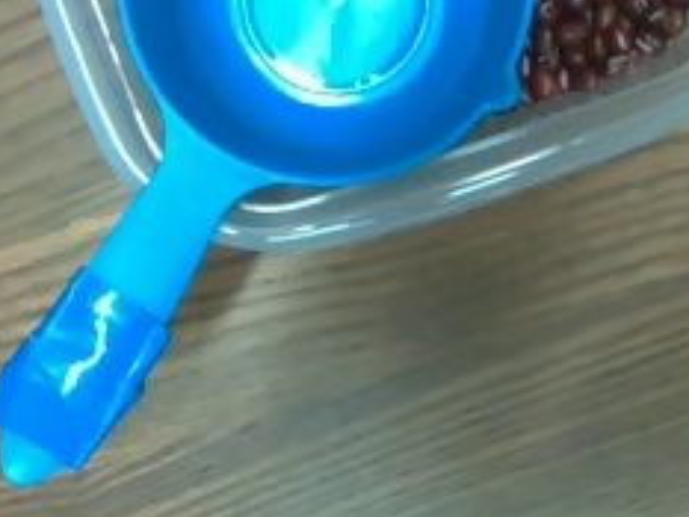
How far does the camera sit from point <507, 314>? Report lengths in cm. Round it.
Approximately 28 centimetres
So how far away from us is point <152, 273> in this picture? Report lengths in cm. Round it.
Approximately 21 centimetres
Which of these is closer to the viewer: point <175, 172> or point <368, 364>?
Point <175, 172>
Is the gap between the camera and point <578, 31> smaller than 43 centimetres? (yes/no)
Yes
Compute the depth of point <187, 234> in camera coordinates. Report lengths in cm. Round it.
Approximately 21 centimetres
depth from camera for point <539, 39>
Report lengths in cm. Round it.
Approximately 23 centimetres
